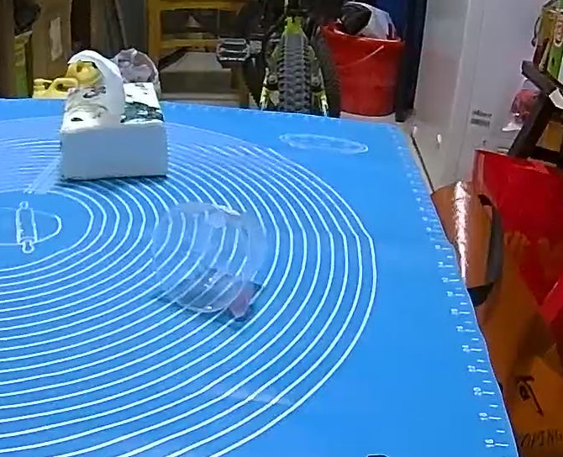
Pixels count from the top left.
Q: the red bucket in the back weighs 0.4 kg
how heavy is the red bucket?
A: the red bucket weighs 0.4 kg.
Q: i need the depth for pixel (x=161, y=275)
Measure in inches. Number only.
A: 15.6
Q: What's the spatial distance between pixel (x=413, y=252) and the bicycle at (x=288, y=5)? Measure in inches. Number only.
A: 38.2
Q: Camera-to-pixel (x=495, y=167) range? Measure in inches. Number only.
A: 46.3
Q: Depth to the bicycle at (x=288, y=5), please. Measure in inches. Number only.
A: 50.8
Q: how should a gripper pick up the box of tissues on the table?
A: gently by the sides, no squeezing
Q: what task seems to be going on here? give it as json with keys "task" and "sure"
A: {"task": "moving or arranging things on the table, maybe the round clear object", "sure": false}
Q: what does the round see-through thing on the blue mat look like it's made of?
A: clear plastic or glass
